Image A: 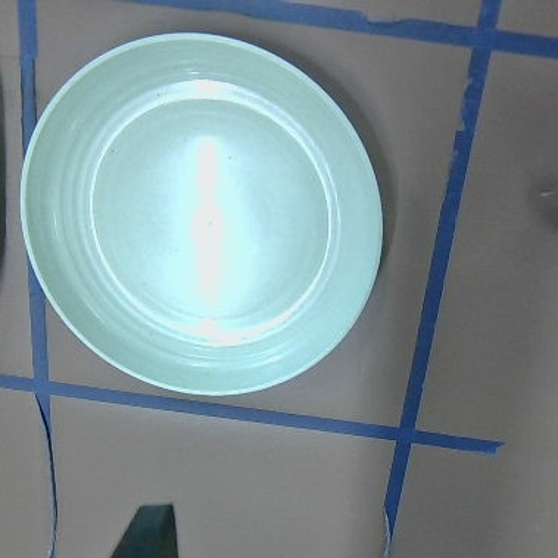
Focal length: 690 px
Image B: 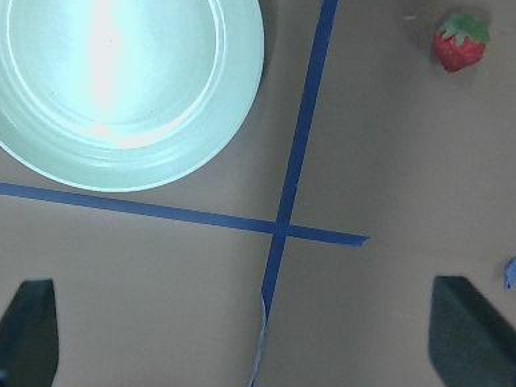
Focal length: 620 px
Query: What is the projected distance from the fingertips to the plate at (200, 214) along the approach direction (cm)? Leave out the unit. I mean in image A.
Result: 24.3
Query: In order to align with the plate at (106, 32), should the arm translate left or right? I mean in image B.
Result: left
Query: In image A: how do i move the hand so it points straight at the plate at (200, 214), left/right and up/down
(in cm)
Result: left 9.1 / up 6.7
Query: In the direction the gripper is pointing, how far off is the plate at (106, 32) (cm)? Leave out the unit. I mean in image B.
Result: 25.3
